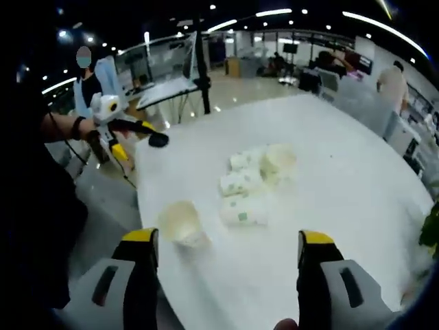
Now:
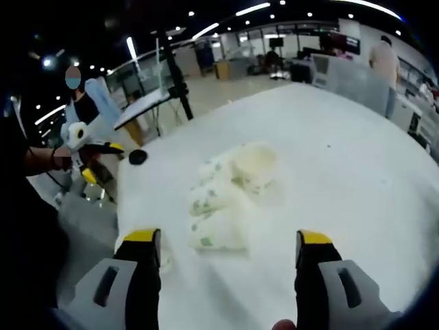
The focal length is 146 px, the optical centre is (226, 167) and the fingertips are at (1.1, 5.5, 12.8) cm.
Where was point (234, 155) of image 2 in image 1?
[263, 151]
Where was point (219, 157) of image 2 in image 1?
[249, 151]
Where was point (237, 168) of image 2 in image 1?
[268, 162]
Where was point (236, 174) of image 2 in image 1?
[264, 167]
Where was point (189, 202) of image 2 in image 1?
[224, 184]
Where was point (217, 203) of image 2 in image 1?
[250, 187]
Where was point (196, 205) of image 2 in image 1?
[231, 186]
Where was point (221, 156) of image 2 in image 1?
[251, 150]
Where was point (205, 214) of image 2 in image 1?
[240, 195]
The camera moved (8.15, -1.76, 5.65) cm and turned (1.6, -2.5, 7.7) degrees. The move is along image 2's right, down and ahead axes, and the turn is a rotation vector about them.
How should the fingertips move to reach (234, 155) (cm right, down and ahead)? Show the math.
Match in image 1: (263, 151)
Lens distortion: small
Corrected for the turn = (263, 151) rotated by (-1.6, 2.5, -7.7) degrees = (267, 150)
Shift in x = 267 - 234 = 33 px
Pixels from centre = 267 - 226 = 41 px
Depth = (focal length · move right - pixels from centre · move ahead) / shift = (146 · 8.15 - 41 · 5.65) / 33 = (1189.9 - 231.65) / 33 = 958.25 / 33 = 29.0 cm
Right of the camera = (x - centre x) · depth / focal length = (234 - 226) · 29.0 / 146 = 1.6 cm
Down from the camera = (y - centre y) · depth / focal length = (155 - 167) · 29.0 / 146 = -2.4 cm
From the fingertips = (right, down, depth) - fingertips = (1.6, -2.4, 29.0) - (1.1, 5.5, 12.8) = (0.5, -7.9, 16.2) cm
Would closing now pinch that exact spot? no
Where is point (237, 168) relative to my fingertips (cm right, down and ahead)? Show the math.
Match in image 1: (268, 162)
Lens distortion: small
Corrected for the turn = (268, 162) rotated by (-1.6, 2.5, -7.7) degrees = (274, 160)
Shift in x = 274 - 237 = 37 px
Pixels from centre = 274 - 226 = 48 px
Depth = (focal length · move right - pixels from centre · move ahead) / shift = (146 · 8.15 - 48 · 5.65) / 37 = (1189.9 - 271.2) / 37 = 918.7 / 37 = 24.8 cm
Right of the camera = (x - centre x) · depth / focal length = (237 - 226) · 24.8 / 146 = 1.9 cm
Down from the camera = (y - centre y) · depth / focal length = (168 - 167) · 24.8 / 146 = 0.2 cm
From the fingertips = (right, down, depth) - fingertips = (1.9, 0.2, 24.8) - (1.1, 5.5, 12.8) = (0.8, -5.3, 12.0) cm
Would closing now pinch that exact spot? no
